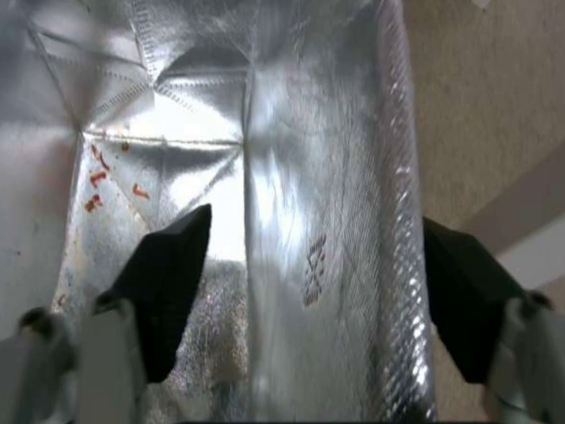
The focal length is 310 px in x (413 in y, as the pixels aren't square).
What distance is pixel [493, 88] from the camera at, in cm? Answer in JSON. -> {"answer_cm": 48.8}
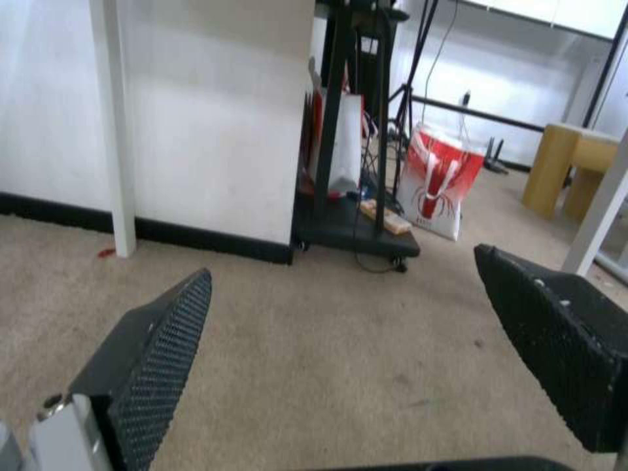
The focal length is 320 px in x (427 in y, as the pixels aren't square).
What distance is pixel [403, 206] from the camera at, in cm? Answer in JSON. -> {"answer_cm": 135.7}
